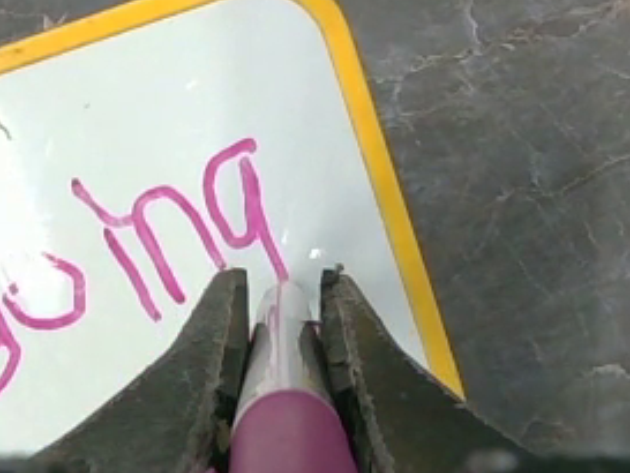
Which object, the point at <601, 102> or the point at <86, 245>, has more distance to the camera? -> point at <601, 102>
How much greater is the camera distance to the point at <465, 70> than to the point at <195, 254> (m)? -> 0.126
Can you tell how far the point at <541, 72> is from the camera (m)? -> 0.331
